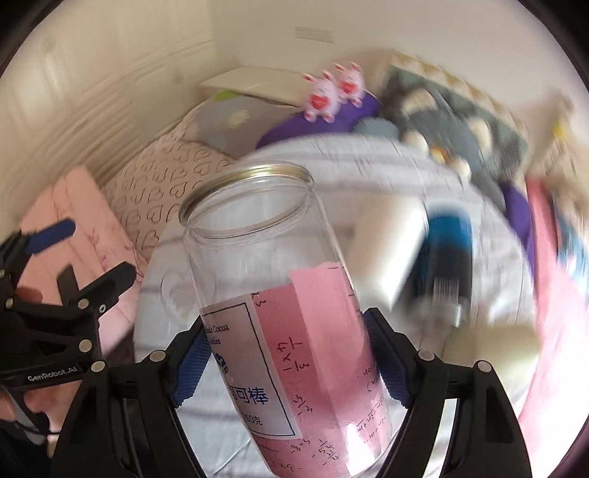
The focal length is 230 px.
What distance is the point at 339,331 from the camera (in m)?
0.071

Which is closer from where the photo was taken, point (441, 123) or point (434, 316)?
point (434, 316)

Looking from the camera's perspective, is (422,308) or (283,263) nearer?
(283,263)

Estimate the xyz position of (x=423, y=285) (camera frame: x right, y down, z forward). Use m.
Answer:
(0.121, 0.030, 0.178)

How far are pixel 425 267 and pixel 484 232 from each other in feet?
0.597

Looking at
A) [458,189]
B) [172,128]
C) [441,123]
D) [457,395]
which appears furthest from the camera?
[172,128]

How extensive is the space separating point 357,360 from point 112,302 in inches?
5.29

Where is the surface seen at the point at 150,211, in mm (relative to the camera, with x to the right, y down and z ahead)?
(-599, -174, 836)

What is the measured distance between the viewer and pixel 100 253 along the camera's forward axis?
20.60 inches

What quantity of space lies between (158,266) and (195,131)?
3.531ft

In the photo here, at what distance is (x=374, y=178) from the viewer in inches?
11.48

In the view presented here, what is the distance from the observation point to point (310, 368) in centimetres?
6.4

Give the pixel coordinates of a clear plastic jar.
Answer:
(272, 294)

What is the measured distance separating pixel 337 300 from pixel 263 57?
174.1cm

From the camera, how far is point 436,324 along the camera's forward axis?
19.8cm

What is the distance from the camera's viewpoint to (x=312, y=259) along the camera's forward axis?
7.6 centimetres

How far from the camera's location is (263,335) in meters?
0.066

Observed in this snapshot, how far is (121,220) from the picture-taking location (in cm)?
82.8
